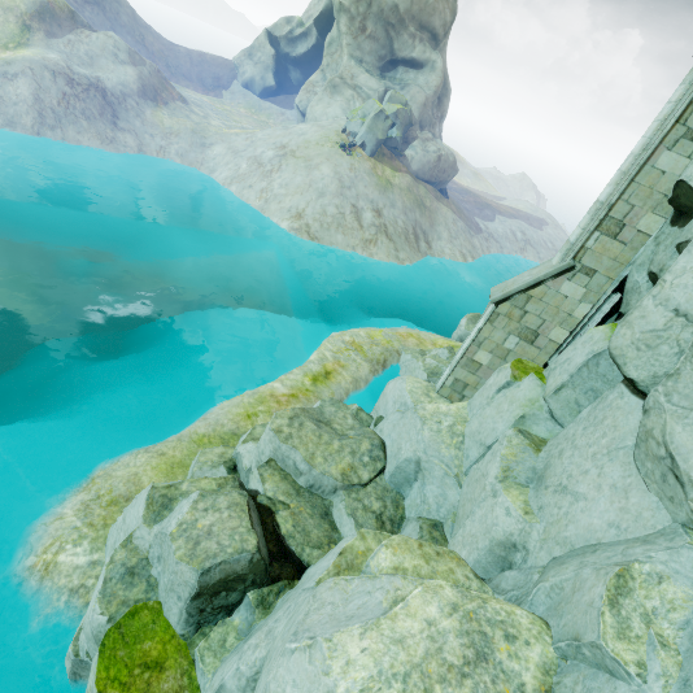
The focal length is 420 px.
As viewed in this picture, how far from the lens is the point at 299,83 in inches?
2328

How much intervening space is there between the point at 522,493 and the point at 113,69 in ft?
158

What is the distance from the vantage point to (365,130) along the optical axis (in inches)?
1550

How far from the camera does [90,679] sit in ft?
24.6

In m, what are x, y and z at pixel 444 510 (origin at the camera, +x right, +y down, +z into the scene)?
(2.38, 4.01, 10.48)

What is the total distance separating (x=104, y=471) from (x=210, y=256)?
21.8 meters

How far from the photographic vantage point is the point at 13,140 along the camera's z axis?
29.7 meters

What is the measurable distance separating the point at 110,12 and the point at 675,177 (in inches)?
2550

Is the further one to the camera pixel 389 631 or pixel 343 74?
pixel 343 74

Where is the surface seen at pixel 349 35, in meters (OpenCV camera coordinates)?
(0.26, -33.30, 43.51)

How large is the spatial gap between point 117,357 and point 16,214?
15.9m

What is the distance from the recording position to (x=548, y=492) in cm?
736

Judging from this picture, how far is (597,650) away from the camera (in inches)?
177

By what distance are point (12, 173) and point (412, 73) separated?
132ft

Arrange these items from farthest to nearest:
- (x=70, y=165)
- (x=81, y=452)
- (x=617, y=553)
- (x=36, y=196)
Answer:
(x=70, y=165) > (x=36, y=196) > (x=81, y=452) > (x=617, y=553)

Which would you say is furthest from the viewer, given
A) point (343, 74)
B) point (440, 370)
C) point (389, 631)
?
point (343, 74)

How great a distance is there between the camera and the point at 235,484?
9.39 metres

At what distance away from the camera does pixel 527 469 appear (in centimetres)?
803

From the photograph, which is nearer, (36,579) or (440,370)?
(36,579)

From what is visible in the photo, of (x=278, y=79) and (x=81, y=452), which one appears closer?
(x=81, y=452)

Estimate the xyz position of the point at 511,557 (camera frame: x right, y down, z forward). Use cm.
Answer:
(285, 364, 749)

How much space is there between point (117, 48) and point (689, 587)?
52261 millimetres

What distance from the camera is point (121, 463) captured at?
1327 cm
